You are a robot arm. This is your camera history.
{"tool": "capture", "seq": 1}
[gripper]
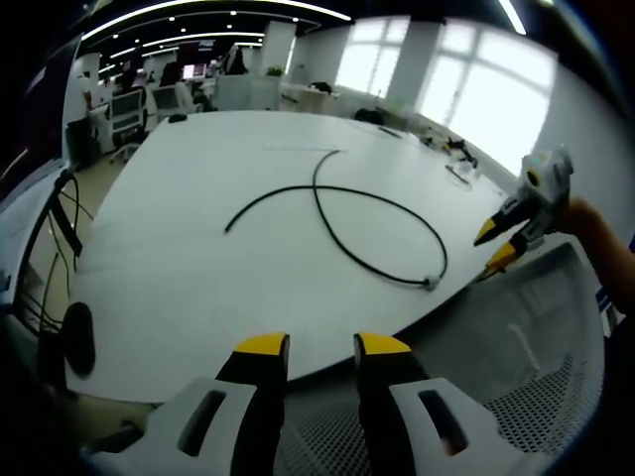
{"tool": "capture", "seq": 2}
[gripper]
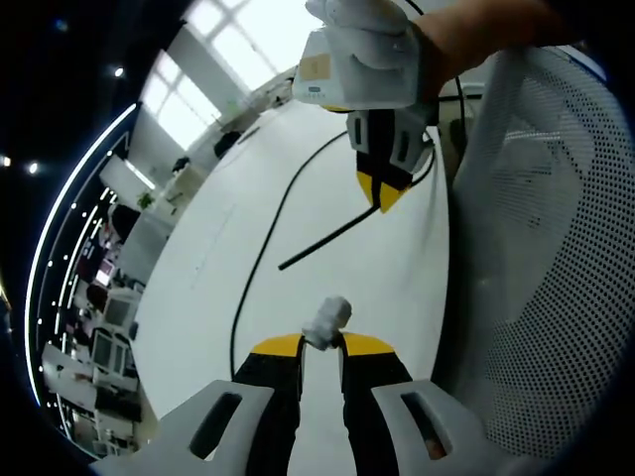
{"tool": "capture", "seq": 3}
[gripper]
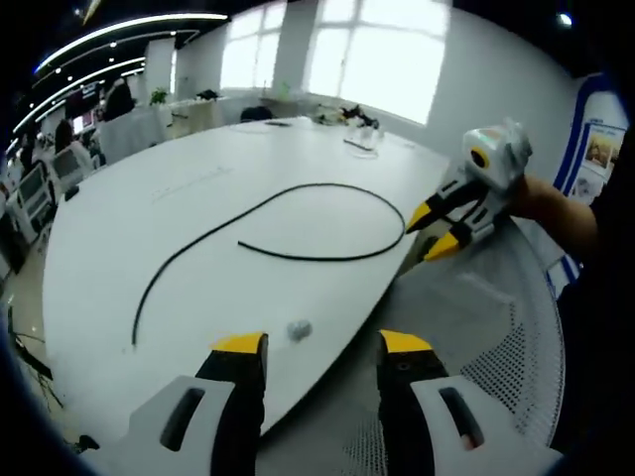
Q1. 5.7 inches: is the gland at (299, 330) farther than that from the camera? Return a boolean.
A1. true

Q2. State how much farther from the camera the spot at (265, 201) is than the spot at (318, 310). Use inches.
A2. 8 inches

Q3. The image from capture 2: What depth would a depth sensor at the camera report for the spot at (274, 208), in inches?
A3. 18 inches

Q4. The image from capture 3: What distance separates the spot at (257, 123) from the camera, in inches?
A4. 47 inches

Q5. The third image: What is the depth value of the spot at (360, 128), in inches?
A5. 52 inches

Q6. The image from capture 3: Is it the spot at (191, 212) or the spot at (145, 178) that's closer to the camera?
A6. the spot at (191, 212)

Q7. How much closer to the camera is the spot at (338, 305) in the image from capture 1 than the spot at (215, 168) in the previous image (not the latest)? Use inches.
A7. 33 inches

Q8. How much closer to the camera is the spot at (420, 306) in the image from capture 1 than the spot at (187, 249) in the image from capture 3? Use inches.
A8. 2 inches

